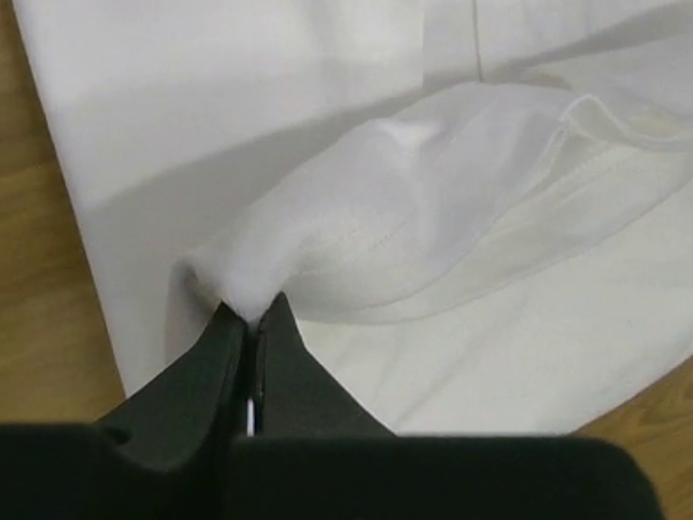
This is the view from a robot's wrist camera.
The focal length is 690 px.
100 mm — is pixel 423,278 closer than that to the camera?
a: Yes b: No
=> b
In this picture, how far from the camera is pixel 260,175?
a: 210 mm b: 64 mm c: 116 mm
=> a
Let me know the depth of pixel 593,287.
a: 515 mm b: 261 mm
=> b
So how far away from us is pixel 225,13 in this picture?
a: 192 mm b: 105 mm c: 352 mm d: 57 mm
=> a
